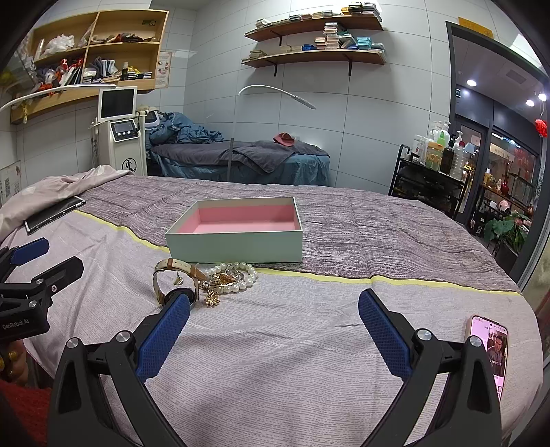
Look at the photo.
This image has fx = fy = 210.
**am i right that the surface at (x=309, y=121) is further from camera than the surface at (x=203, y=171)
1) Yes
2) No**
1

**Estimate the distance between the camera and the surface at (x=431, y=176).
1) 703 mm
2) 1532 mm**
1

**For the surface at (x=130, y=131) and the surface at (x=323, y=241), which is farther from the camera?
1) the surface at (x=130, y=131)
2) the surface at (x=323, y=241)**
1

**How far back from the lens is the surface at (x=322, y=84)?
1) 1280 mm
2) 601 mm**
1

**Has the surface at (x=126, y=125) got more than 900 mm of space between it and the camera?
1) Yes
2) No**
1

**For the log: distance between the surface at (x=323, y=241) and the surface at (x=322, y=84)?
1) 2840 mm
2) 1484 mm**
2

